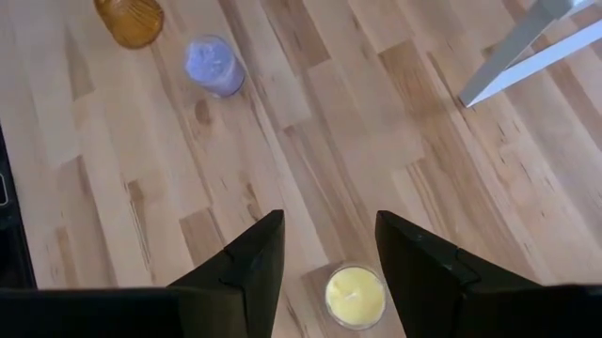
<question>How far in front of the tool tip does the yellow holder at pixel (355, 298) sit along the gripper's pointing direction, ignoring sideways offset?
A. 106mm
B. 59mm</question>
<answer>A.</answer>
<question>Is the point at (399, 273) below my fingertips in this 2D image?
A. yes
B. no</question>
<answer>A.</answer>
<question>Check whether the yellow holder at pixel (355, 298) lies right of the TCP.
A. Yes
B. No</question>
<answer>A.</answer>
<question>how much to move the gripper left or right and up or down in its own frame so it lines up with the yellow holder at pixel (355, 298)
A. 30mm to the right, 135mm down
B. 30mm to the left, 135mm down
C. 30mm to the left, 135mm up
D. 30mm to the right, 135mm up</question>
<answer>A.</answer>
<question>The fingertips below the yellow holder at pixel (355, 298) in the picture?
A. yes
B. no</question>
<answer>B.</answer>
